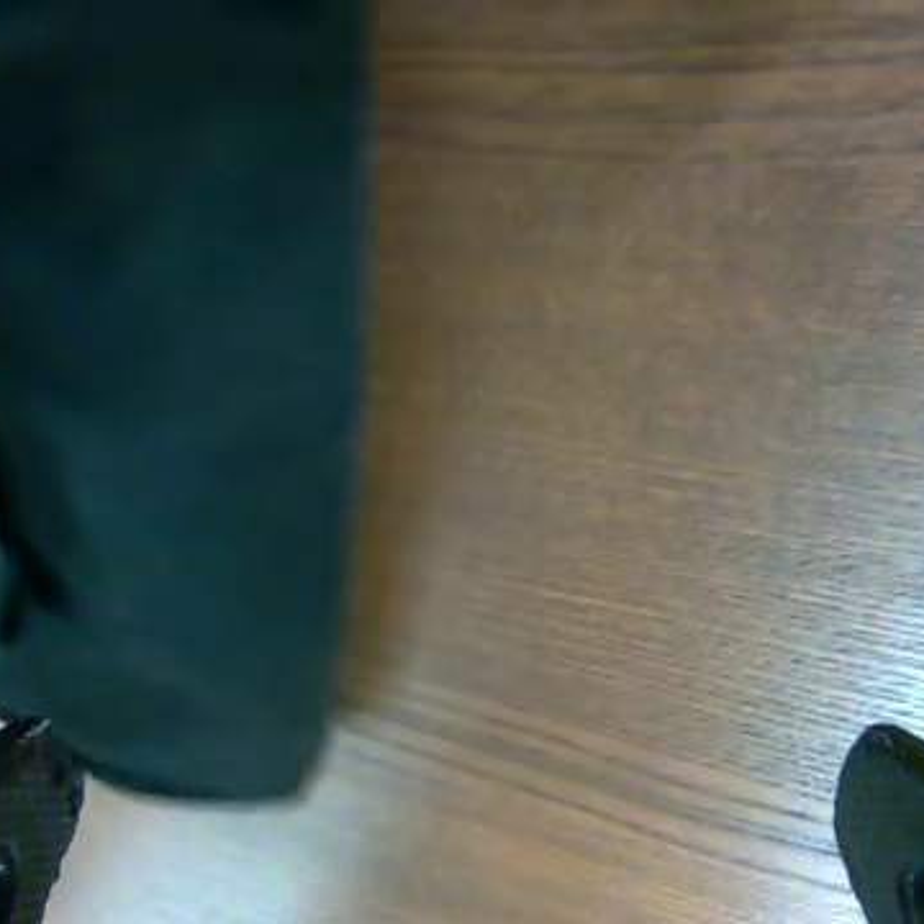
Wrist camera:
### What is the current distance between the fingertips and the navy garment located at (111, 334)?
133 millimeters

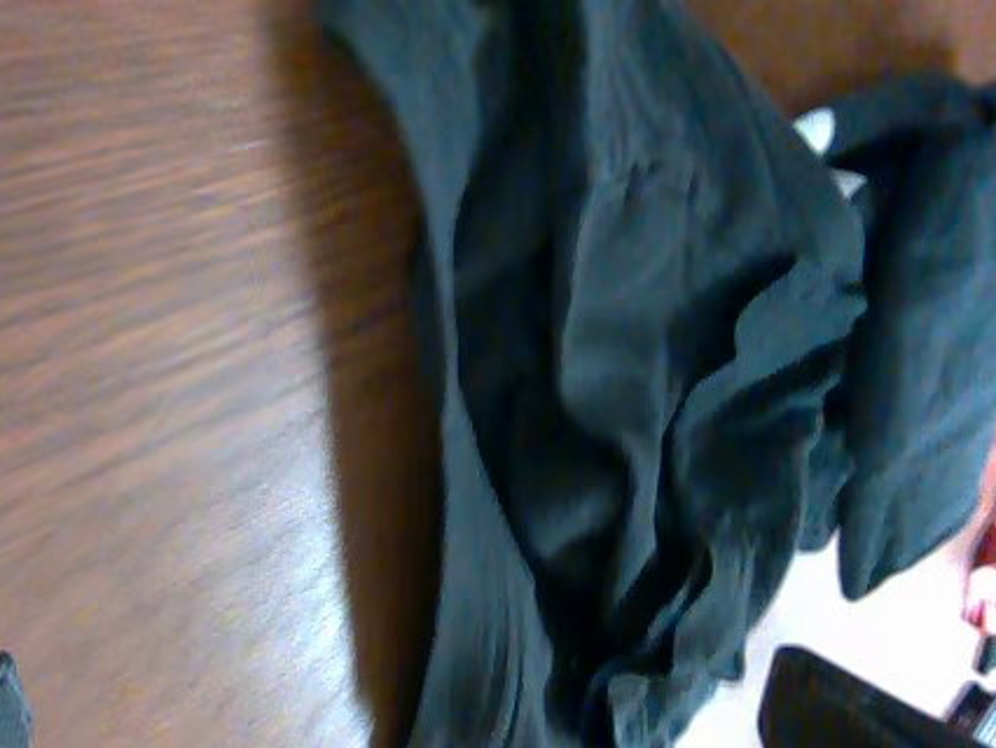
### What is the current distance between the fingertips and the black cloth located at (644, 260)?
157 millimeters

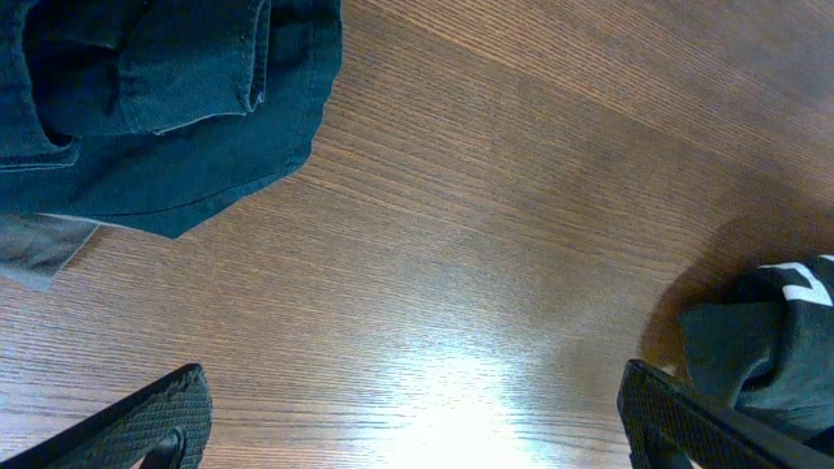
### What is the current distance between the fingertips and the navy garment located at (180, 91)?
104 millimeters

